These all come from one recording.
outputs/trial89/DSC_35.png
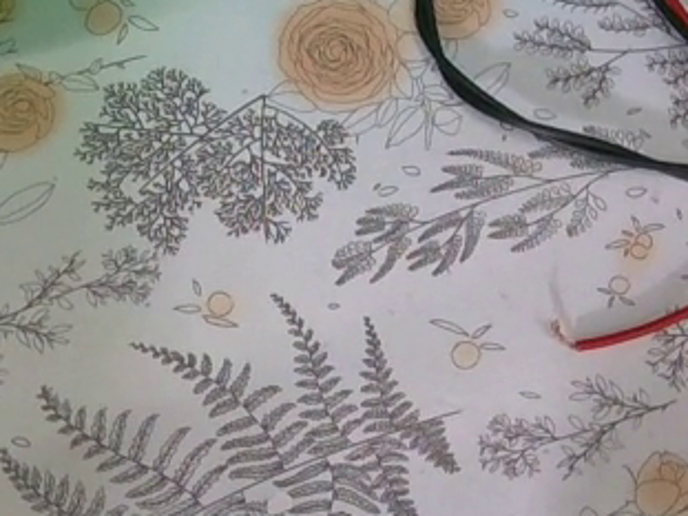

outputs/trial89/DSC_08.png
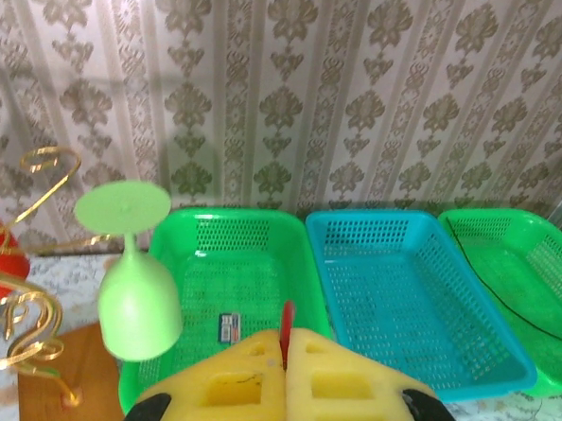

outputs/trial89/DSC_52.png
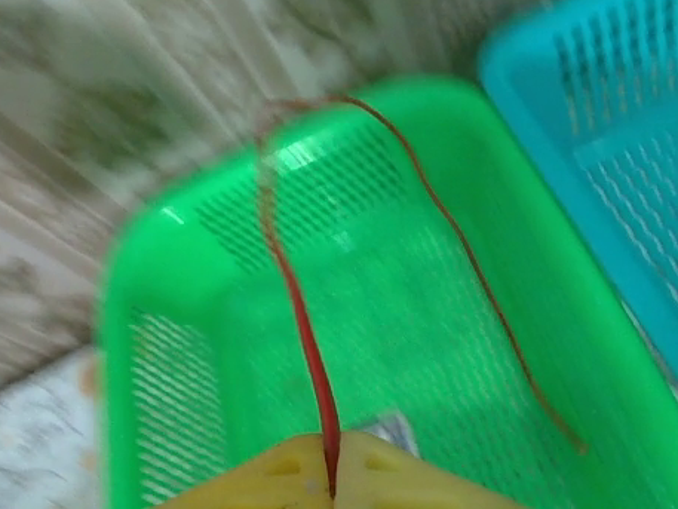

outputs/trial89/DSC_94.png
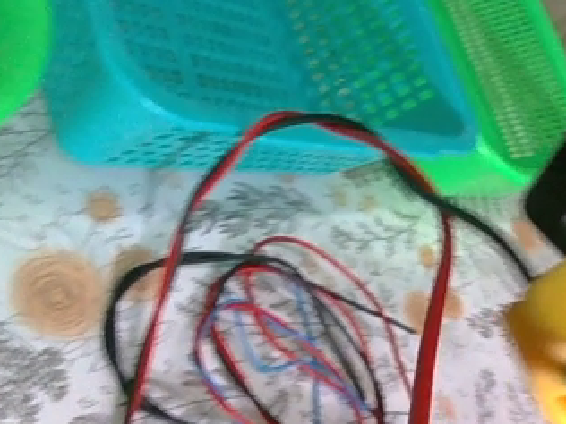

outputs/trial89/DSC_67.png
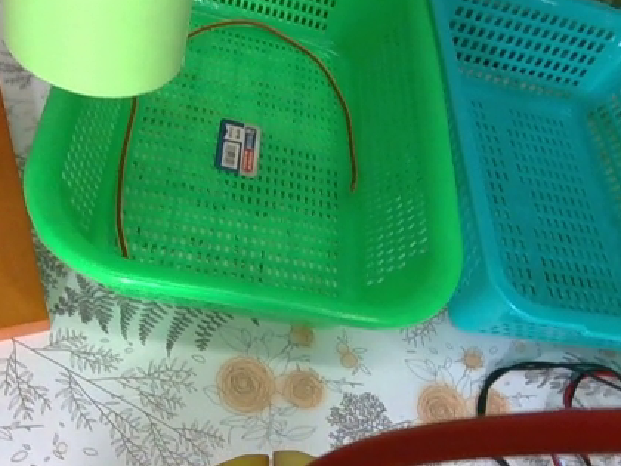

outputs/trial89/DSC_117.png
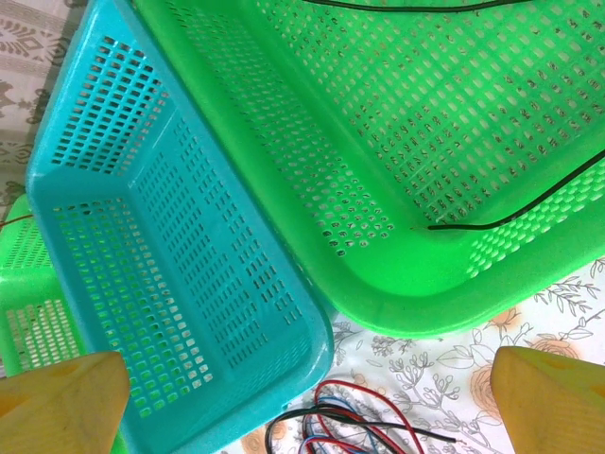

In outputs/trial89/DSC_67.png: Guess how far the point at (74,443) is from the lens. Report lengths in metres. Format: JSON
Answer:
{"answer_m": 0.33}
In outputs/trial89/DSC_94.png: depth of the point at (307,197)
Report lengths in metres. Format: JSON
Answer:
{"answer_m": 0.47}
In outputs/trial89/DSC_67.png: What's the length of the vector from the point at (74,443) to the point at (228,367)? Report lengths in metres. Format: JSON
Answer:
{"answer_m": 0.11}
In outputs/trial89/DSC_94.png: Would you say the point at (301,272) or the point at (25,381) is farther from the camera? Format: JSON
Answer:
{"answer": "point at (301,272)"}
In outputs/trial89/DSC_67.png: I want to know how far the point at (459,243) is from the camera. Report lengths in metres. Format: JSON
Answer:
{"answer_m": 0.38}
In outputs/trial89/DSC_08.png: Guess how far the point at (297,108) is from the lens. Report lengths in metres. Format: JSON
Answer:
{"answer_m": 0.59}
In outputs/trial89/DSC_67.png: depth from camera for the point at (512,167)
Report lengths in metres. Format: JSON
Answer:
{"answer_m": 0.58}
